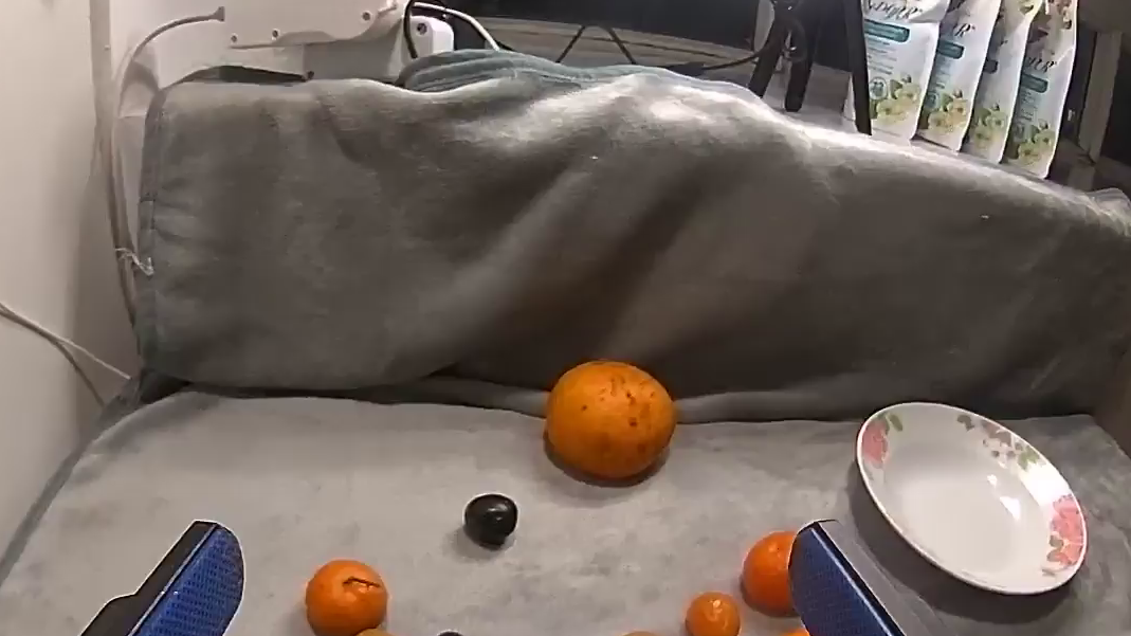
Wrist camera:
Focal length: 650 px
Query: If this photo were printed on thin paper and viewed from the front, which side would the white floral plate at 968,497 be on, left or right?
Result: right
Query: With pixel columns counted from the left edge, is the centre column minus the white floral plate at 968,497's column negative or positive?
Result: negative
